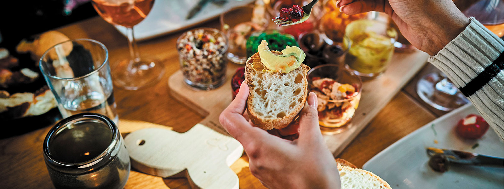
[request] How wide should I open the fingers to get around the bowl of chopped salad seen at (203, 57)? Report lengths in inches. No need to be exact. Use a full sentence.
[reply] A gripper closing on the bowl of chopped salad seen at (203, 57) needs an opening of about 3 in.
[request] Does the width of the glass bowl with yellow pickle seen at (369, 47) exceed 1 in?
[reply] yes
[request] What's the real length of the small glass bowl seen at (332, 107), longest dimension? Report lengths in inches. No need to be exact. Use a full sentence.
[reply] In real life, the small glass bowl seen at (332, 107) is about 3 in long.
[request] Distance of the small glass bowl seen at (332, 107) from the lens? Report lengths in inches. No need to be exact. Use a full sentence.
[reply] In camera coordinates, the small glass bowl seen at (332, 107) has a depth of 18 in.
